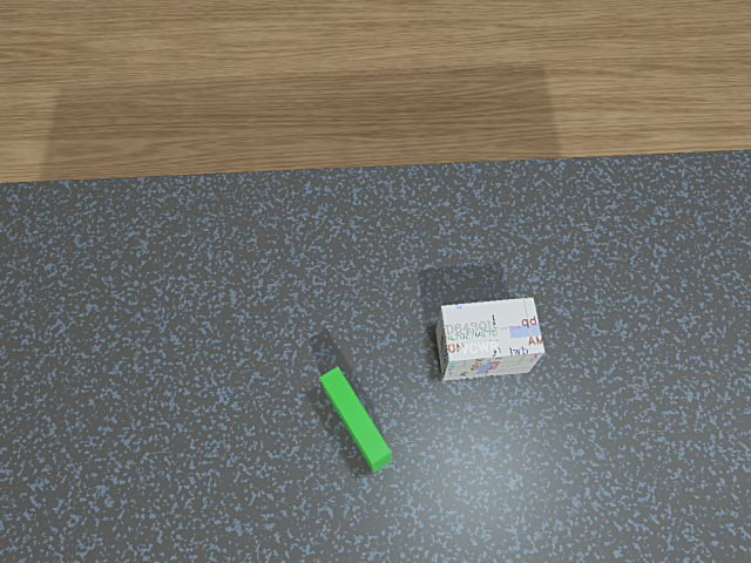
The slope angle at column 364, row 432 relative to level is 0°.
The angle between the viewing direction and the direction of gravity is 24°.
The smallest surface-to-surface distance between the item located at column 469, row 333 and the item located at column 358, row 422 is 70 millimeters.
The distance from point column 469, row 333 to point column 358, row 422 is 104 millimeters.
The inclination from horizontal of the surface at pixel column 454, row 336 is 0°.
